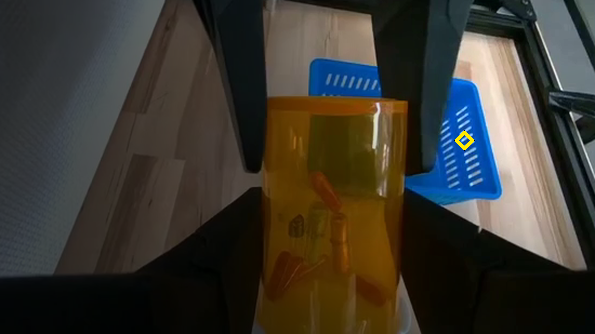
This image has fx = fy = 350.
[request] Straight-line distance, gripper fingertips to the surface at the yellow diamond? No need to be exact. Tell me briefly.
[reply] The gap is 247 mm.
